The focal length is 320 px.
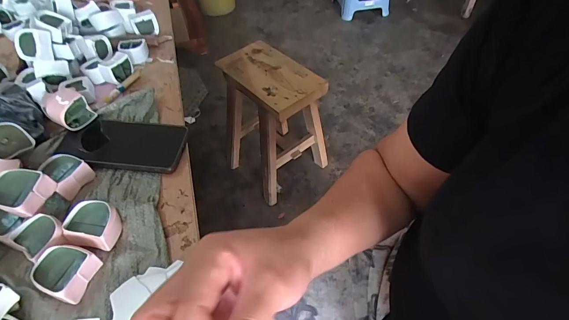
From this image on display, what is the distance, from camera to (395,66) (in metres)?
1.688

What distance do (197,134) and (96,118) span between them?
91.3 cm

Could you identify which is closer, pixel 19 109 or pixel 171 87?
pixel 19 109

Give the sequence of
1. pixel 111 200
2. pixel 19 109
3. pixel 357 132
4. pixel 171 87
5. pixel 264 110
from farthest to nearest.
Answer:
pixel 357 132, pixel 264 110, pixel 171 87, pixel 19 109, pixel 111 200

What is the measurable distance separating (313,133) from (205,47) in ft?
3.320

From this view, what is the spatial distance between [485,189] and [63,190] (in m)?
0.427

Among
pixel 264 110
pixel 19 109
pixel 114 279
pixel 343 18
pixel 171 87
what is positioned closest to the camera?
pixel 114 279

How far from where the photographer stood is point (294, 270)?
0.670 ft

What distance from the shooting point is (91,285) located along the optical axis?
1.067 ft

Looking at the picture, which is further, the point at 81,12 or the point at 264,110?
the point at 264,110

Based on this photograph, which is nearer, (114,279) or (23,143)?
(114,279)

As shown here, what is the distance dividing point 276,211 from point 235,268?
99.8 cm

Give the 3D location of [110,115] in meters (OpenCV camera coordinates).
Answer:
(-0.254, -0.065, 0.474)

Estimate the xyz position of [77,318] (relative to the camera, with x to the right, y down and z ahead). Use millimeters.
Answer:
(-193, 147, 302)

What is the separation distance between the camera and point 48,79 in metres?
0.510

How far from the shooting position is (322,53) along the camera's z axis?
180.0cm

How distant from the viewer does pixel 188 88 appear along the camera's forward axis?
1605mm

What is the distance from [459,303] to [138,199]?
334 millimetres

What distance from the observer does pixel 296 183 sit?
1248mm

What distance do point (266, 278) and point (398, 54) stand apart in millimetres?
1826

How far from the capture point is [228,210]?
1145 millimetres

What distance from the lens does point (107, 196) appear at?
382 mm

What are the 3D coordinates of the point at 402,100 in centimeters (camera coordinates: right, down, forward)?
(54.2, -27.3, 148.6)
